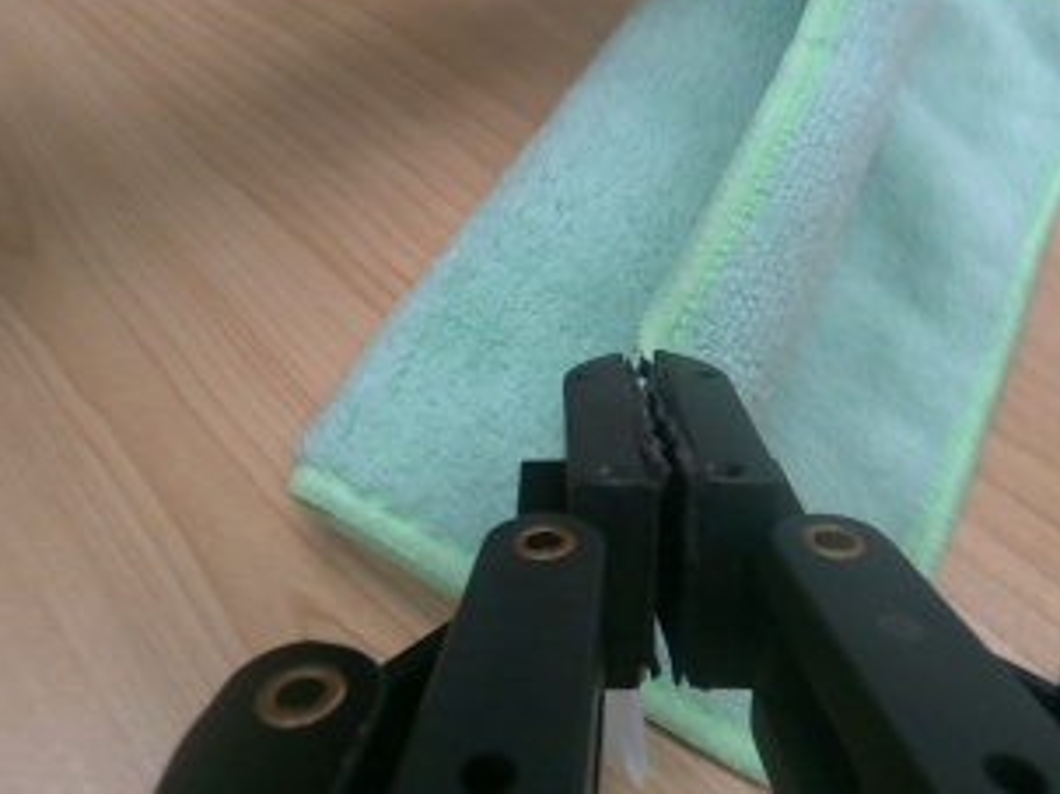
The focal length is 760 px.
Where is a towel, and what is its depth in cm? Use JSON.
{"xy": [771, 208], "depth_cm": 16.2}
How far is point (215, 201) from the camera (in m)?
0.22
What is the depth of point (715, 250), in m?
0.16
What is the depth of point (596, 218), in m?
0.20
